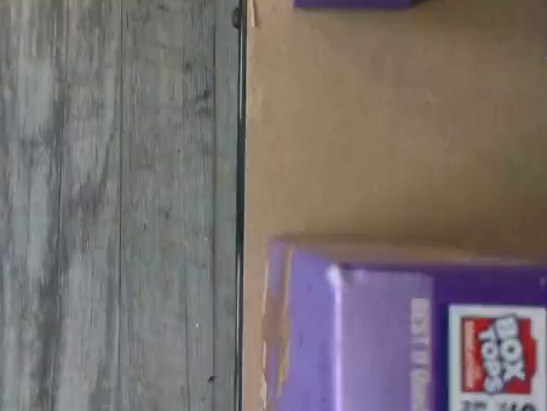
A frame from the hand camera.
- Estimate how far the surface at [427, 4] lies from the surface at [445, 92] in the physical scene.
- 3.7 cm
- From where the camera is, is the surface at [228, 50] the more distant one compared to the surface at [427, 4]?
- yes
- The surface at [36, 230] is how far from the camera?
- 36.1 cm
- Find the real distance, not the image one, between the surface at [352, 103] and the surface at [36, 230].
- 17.2 cm
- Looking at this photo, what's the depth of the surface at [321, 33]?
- 30.0 cm
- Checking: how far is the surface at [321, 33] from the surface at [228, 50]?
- 8.1 cm
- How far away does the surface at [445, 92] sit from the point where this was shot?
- 30.0 cm
